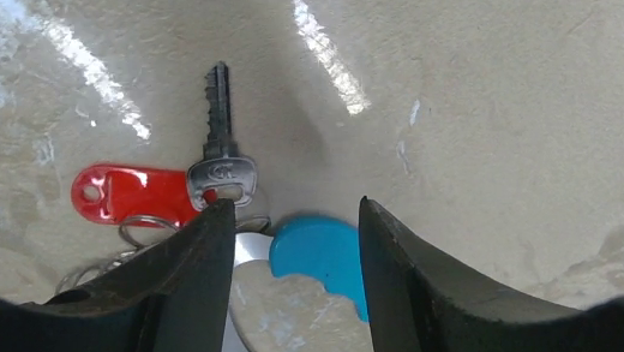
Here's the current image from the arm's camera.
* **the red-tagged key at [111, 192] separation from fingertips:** 6.6 centimeters.
